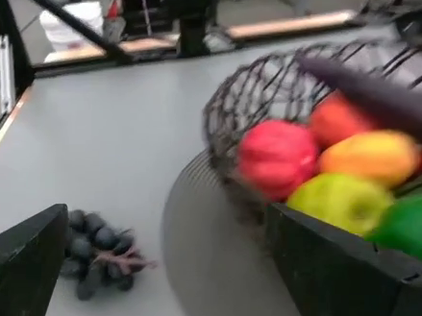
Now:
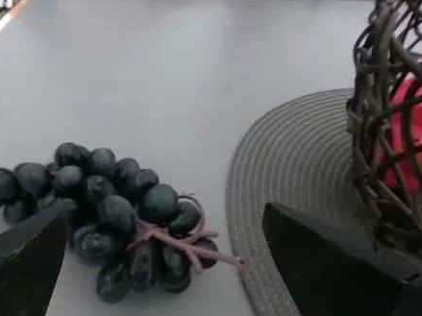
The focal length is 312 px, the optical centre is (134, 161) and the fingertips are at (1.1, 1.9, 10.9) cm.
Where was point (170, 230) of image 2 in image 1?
[115, 252]
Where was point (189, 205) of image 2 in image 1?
[123, 235]
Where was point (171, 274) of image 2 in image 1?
[113, 277]
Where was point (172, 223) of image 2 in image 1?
[115, 248]
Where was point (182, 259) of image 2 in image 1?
[118, 268]
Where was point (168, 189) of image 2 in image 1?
[107, 229]
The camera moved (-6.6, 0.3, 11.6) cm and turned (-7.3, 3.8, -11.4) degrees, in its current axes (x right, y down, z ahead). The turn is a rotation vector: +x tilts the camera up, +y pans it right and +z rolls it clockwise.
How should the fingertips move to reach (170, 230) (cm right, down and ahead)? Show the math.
Same point in image 1: (115, 252)
Lens distortion: small
Without the rotation = (115, 252) rotated by (7.3, -3.8, 11.4) degrees = (82, 204)
Parallax in x = 82 − 170 = -88 px
Pixels from centre = 82 − 134 = -52 px
Depth = (focal length × move right − pixels from centre × move ahead) ÷ parallax = (312 × (-6.6) − (-52) × 11.6) ÷ (-88) = (-2059.2 − (-603.2)) ÷ (-88) = -1456 ÷ (-88) = 16.5 cm
Right of the camera = (x − centre x) × depth ÷ focal length = (170 − 134) × 16.5 ÷ 312 = 1.9 cm
Down from the camera = (y − centre y) × depth ÷ focal length = (230 − 161) × 16.5 ÷ 312 = 3.6 cm
From the fingertips = (right, down, depth) − fingertips = (1.9, 3.6, 16.5) − (1.1, 1.9, 10.9) = (0.8, 1.7, 5.6) cm
Between the fingers? no
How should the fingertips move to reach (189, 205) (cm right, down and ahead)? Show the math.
Same point in image 1: (123, 235)
Lens distortion: small
Without the rotation = (123, 235) rotated by (7.3, -3.8, 11.4) degrees = (92, 189)
Parallax in x = 92 − 189 = -97 px
Pixels from centre = 92 − 134 = -42 px
Depth = (focal length × move right − pixels from centre × move ahead) ÷ parallax = (312 × (-6.6) − (-42) × 11.6) ÷ (-97) = (-2059.2 − (-487.2)) ÷ (-97) = -1572 ÷ (-97) = 16.2 cm
Right of the camera = (x − centre x) × depth ÷ focal length = (189 − 134) × 16.2 ÷ 312 = 2.9 cm
Down from the camera = (y − centre y) × depth ÷ focal length = (205 − 161) × 16.2 ÷ 312 = 2.3 cm
From the fingertips = (right, down, depth) − fingertips = (2.9, 2.3, 16.2) − (1.1, 1.9, 10.9) = (1.8, 0.4, 5.3) cm
Between the fingers? no
